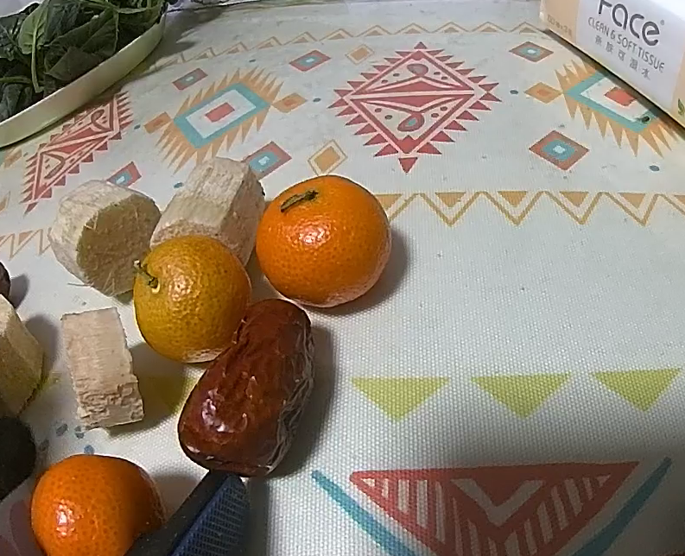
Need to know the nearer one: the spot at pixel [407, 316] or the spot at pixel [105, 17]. The spot at pixel [407, 316].
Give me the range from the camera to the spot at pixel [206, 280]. About 5.0 inches.
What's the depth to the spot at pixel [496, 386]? About 4.8 inches.
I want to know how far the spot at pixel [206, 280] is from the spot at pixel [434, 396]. About 2.4 inches.
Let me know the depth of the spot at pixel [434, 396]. About 4.9 inches.
